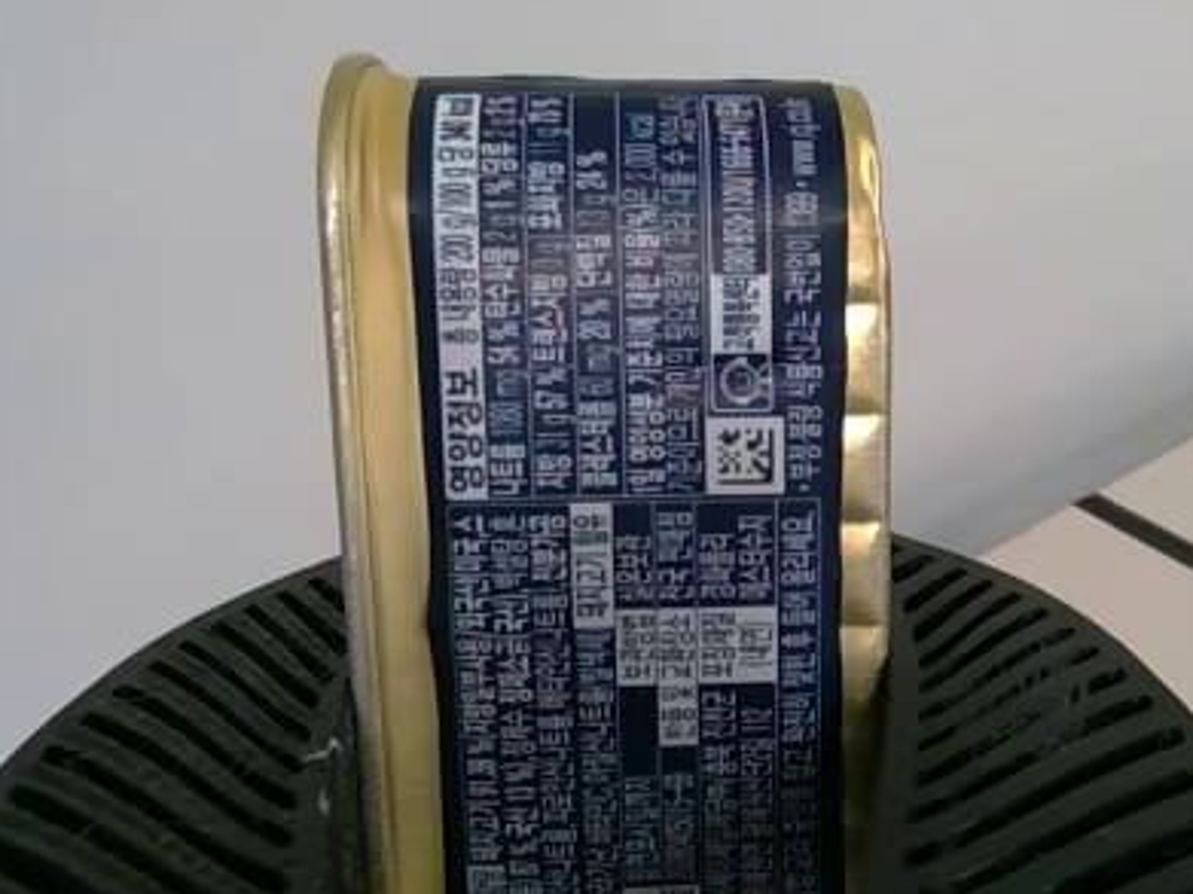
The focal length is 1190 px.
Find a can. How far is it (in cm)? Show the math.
Position in the image: (605, 291)
Opposite edges: (341, 541), (887, 509)
Size in pixels = √((887 - 341)² + (541 - 509)²) = 547 px
True size ≈ 4.7 cm
Depth = focal length · true size / size in pixels = 1190 · 4.7 / 547 = 10.2 cm
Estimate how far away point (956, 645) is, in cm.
11.4
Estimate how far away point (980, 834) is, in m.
0.091
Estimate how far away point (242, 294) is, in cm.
35.8
